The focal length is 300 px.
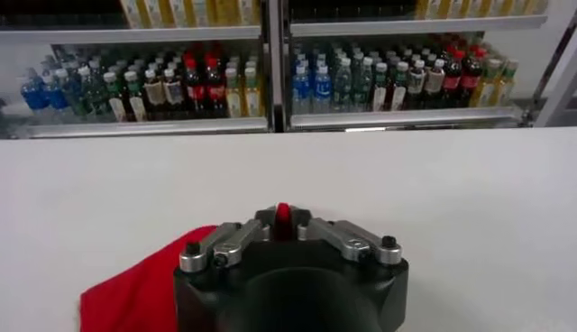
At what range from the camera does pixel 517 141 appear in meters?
0.29

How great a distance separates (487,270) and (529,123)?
1.30 meters

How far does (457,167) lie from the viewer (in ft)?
0.84

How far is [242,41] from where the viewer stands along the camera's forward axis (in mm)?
1220

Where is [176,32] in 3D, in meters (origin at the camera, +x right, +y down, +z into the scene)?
(-0.376, -0.446, 0.965)

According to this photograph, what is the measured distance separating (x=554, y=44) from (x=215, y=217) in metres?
1.41

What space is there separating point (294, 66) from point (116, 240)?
3.455 ft

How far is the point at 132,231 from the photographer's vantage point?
20.5 cm

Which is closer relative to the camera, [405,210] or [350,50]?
[405,210]

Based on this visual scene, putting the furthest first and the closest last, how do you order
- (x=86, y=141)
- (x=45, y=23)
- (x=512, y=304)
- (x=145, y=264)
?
(x=45, y=23)
(x=86, y=141)
(x=145, y=264)
(x=512, y=304)

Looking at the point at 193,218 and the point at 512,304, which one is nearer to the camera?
the point at 512,304

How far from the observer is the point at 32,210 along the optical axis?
22.1 cm

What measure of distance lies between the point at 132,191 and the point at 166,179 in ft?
0.09

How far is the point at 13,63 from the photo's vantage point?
1064mm

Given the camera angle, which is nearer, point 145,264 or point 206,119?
point 145,264

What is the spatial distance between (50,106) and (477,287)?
1378 mm

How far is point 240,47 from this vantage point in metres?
1.22

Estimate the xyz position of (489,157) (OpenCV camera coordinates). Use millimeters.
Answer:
(178, -11, 268)

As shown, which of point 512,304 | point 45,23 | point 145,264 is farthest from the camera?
point 45,23

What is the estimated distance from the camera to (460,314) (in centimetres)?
15.8

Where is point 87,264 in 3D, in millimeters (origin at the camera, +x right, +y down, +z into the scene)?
(-127, 59, 184)

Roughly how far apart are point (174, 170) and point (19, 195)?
11.8cm

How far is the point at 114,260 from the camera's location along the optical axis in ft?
0.61
